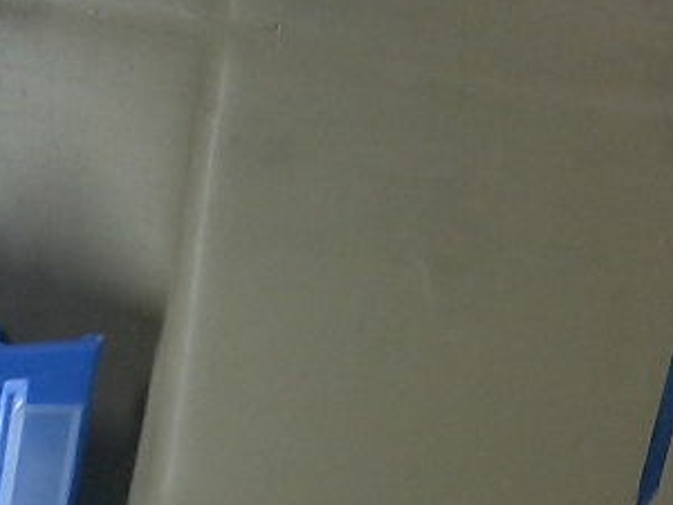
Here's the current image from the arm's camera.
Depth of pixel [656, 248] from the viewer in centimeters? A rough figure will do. 47
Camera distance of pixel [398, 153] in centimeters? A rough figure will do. 46
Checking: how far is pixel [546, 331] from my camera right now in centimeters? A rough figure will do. 48
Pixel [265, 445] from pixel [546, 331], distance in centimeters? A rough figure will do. 14
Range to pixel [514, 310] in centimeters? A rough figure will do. 47
